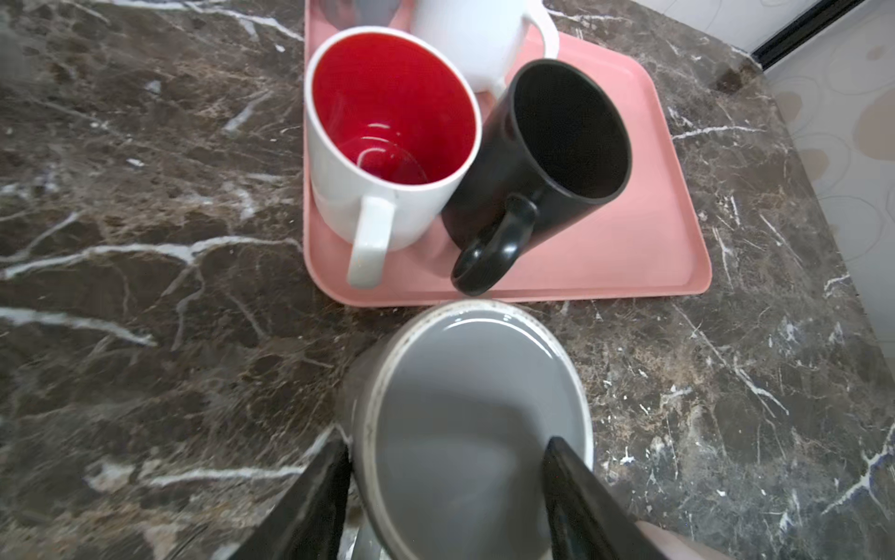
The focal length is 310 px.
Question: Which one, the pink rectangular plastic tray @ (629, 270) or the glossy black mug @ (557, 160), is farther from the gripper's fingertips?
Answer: The pink rectangular plastic tray.

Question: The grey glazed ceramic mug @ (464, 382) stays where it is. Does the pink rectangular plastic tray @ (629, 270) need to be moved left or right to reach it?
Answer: Left.

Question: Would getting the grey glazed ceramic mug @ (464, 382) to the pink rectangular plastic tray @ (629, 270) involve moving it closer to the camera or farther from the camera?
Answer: Farther.

